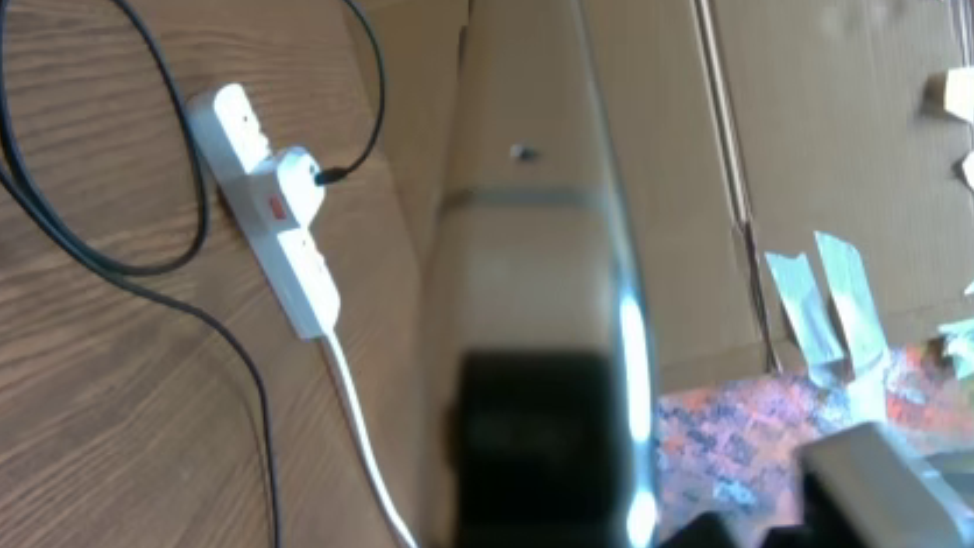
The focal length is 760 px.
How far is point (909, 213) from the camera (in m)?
1.004
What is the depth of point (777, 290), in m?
1.040
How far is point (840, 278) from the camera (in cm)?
103.2
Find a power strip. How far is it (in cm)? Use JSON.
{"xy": [266, 180], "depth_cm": 53.2}
